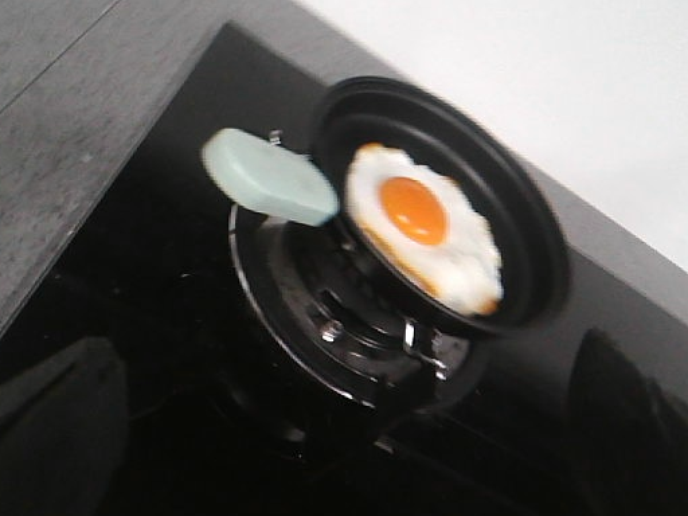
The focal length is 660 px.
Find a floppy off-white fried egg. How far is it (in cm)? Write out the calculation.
Location: (415, 215)
Edge pixels: (354, 157), (501, 295)
Span in pixels = √((501 - 354)² + (295 - 157)²) = 202 px
Physical span ≈ 10.6 cm
Distance = focal length · physical span / span in pixels = 660 · 10.6 / 202 = 34.6 cm
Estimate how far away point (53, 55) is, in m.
0.366
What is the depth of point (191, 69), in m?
0.427
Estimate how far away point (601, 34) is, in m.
0.547
